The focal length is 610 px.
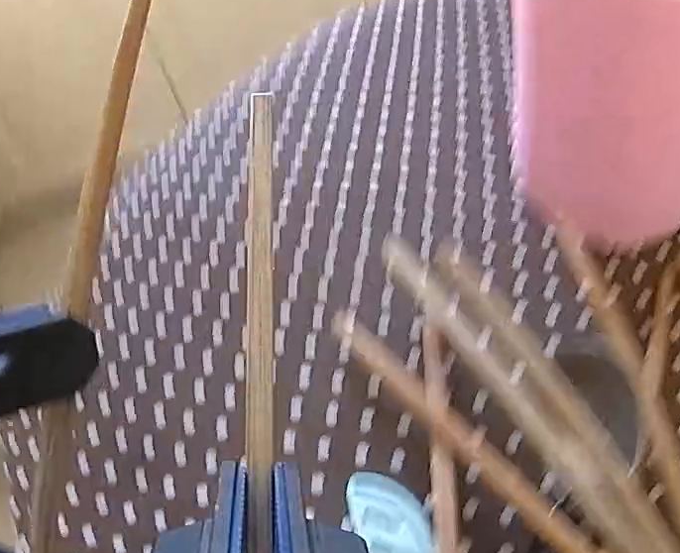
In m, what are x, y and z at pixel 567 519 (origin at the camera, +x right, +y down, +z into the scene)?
(0.071, 0.071, 0.166)

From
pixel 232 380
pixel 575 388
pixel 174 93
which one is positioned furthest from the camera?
pixel 174 93

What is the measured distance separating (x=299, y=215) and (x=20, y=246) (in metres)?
1.23

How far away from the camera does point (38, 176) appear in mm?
1242

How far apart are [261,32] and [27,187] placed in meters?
0.63

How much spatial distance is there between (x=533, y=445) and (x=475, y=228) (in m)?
0.09

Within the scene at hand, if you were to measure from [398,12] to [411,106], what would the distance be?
9.7 centimetres

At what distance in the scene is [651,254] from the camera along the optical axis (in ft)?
0.72

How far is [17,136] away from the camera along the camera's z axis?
1.14 metres

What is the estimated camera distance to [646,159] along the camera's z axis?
0.19 metres

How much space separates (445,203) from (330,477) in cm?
12.1

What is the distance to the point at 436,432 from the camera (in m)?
0.19

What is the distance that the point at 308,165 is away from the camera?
275 millimetres

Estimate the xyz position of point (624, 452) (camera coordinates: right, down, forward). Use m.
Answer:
(0.093, 0.054, 0.176)

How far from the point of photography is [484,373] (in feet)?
0.66

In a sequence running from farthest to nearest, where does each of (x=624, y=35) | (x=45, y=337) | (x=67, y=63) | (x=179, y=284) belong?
(x=67, y=63) → (x=179, y=284) → (x=624, y=35) → (x=45, y=337)

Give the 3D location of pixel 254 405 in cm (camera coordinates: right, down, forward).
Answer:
(-1.9, 2.9, 13.3)

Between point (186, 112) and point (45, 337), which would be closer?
point (45, 337)

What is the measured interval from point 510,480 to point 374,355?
0.212 ft

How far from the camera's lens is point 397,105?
29.2 cm

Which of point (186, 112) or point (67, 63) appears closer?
point (67, 63)

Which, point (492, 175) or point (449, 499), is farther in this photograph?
point (492, 175)

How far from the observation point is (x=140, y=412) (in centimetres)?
20.9
